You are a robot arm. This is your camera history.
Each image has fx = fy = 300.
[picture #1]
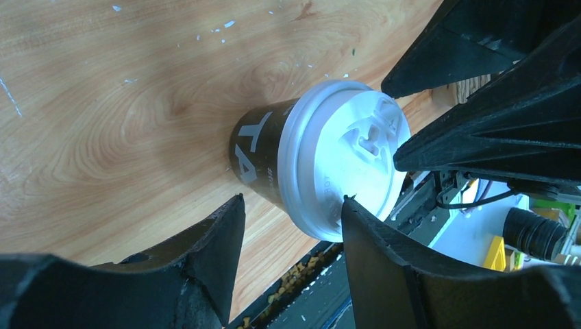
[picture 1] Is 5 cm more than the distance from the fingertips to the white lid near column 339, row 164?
Yes.
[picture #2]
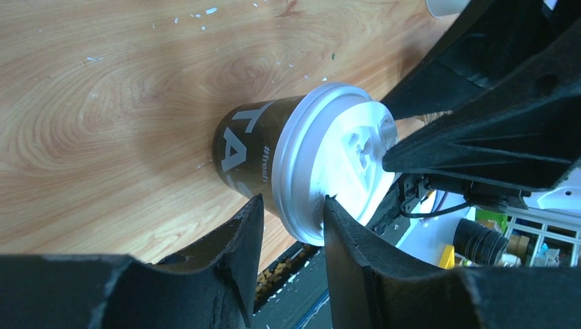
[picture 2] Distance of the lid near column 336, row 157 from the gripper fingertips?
3.1 cm.
